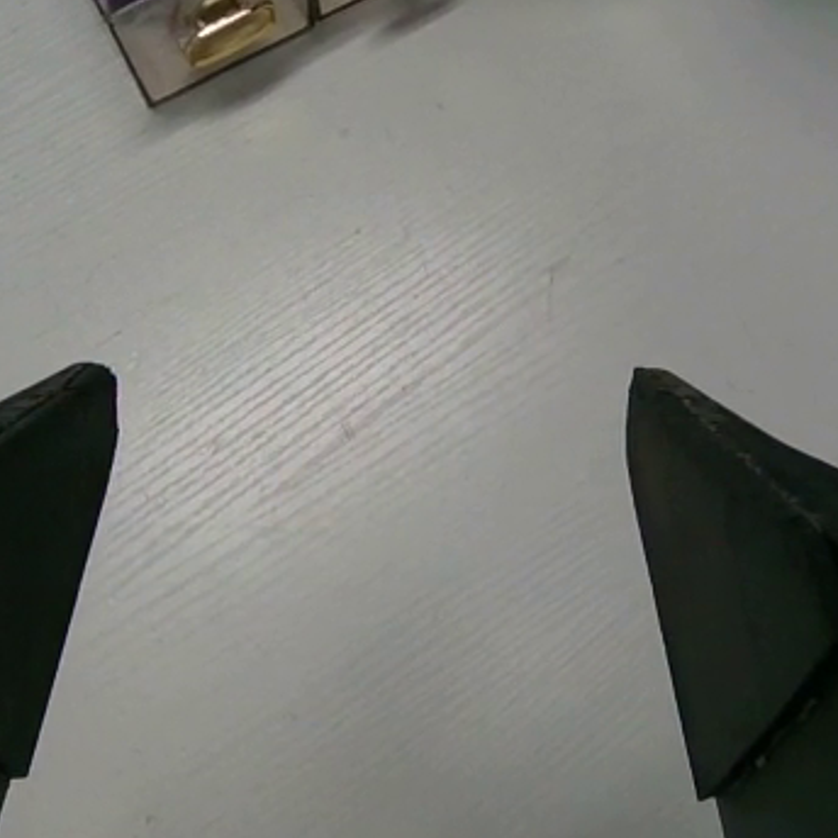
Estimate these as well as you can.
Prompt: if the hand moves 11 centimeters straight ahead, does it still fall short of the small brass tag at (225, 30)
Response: yep

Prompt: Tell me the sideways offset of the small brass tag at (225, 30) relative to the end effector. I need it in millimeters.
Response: 63 millimeters to the left

